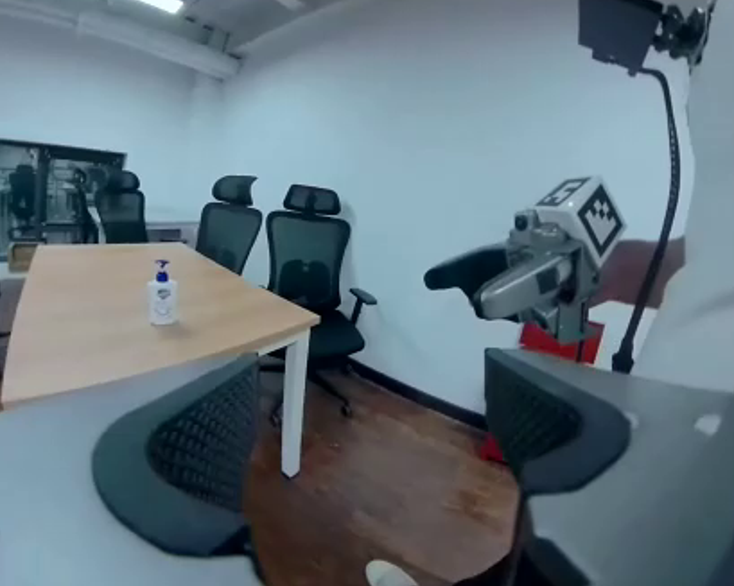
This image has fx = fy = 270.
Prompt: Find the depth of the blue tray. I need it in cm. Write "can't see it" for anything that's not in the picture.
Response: can't see it

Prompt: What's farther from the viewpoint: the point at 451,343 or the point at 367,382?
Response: The point at 367,382

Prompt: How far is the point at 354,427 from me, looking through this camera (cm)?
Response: Roughly 133 cm

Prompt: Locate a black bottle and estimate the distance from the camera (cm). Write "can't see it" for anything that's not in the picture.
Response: can't see it

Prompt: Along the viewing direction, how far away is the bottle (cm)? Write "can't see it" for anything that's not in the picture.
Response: Roughly 59 cm

